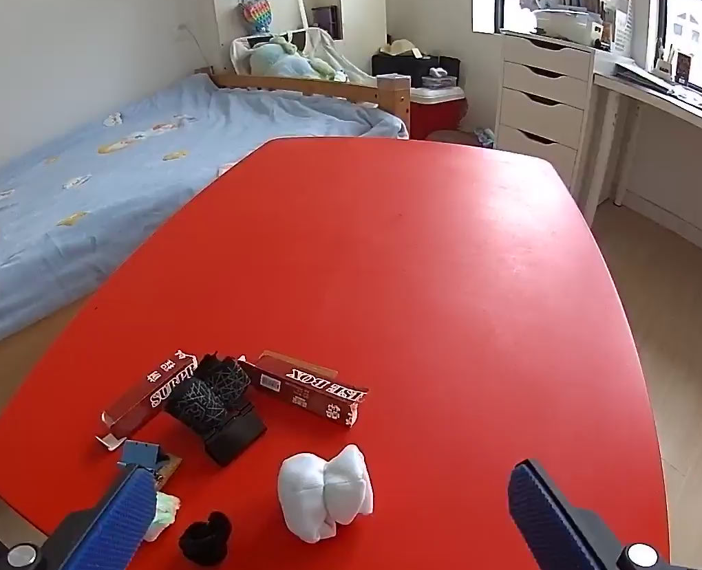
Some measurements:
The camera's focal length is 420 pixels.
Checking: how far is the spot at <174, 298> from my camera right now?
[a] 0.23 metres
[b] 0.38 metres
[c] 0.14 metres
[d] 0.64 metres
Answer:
[b]
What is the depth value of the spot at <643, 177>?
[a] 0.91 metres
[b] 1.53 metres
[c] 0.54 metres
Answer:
[b]
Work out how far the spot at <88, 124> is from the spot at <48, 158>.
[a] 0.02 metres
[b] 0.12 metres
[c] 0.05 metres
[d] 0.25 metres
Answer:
[d]
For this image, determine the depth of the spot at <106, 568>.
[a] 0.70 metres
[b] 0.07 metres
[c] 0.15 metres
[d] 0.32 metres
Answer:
[b]
